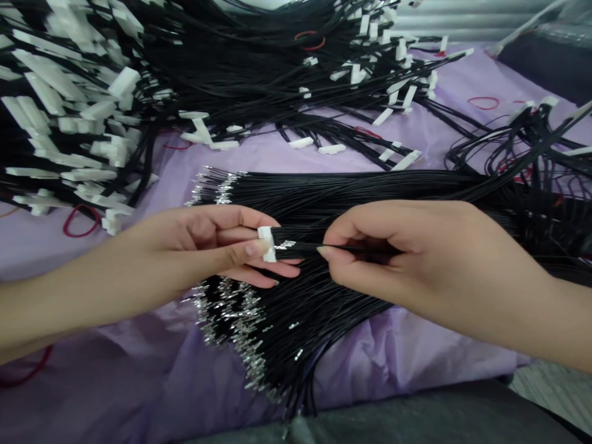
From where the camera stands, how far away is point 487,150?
0.192 m

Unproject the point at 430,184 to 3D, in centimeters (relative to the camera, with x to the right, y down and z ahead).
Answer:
(12.2, -4.6, 17.7)

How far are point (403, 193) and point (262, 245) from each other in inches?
5.81

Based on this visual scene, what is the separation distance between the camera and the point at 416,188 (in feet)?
0.589

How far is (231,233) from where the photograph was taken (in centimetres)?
12.9

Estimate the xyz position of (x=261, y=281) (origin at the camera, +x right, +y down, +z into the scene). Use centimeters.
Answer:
(-2.3, 5.2, 12.9)

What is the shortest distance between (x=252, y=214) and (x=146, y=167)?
0.492 ft

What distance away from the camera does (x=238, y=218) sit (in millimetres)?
129

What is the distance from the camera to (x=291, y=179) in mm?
195

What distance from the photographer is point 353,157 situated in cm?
22.4

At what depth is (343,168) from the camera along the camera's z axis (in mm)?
211

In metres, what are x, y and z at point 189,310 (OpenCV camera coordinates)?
(-0.079, 0.088, 0.145)

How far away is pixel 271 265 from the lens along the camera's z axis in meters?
0.135

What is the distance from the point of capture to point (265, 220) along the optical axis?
13.3cm
